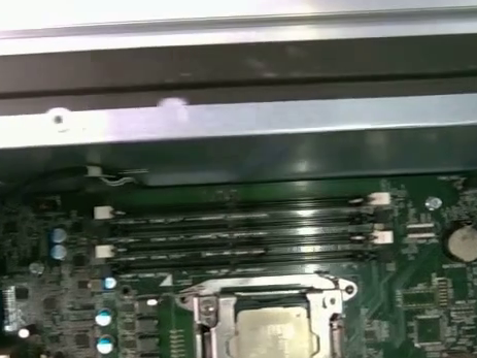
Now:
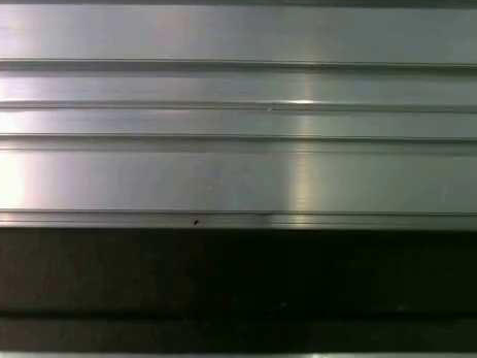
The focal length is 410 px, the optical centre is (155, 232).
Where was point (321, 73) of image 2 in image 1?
[367, 20]
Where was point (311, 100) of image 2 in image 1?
hidden
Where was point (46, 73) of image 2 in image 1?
[139, 32]
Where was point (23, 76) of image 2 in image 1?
[120, 35]
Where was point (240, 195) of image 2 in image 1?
hidden
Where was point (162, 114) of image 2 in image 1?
hidden
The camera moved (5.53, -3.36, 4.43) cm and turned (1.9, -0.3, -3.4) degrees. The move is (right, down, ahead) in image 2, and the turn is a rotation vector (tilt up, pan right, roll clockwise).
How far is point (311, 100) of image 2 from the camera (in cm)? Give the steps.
Match in image 1: hidden, so can't triangulate
Depth ~ 21.1 cm
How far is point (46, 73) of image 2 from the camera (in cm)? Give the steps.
Match in image 1: (139, 32)
Lens distortion: small
With the camera's turn undone = (139, 32) rotated by (-1.9, 0.3, 3.4) degrees = (153, 48)
Shift in x = 153 - 46 = 107 px
Pixels from centre = 153 - 155 = -2 px
Depth = (focal length * move right - pixels from centre * move ahead) / shift = (410 * 5.53 - (-2) * 4.43) / 107 = (2267.3 - (-8.86)) / 107 = 2276.16 / 107 = 21.3 cm
